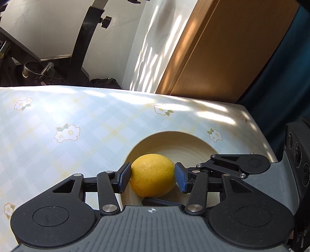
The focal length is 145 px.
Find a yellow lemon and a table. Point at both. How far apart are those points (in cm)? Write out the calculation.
Yellow lemon: at (153, 174), depth ≈ 14.6 cm
Table: at (57, 135), depth ≈ 19.9 cm
Gap across the image ≈ 15.8 cm
Depth gap = 19.9 - 14.6 = 5.3 cm
Total distance = √(gap across the image² + depth gap²) = √(15.8² + 5.3²) = 16.7 cm
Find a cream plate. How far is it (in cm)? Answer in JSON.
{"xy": [179, 145], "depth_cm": 24.8}
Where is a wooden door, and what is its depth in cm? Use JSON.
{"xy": [222, 48], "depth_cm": 29.3}
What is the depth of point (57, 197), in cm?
5.9
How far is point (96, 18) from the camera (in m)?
0.389
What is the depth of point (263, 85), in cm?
41.5
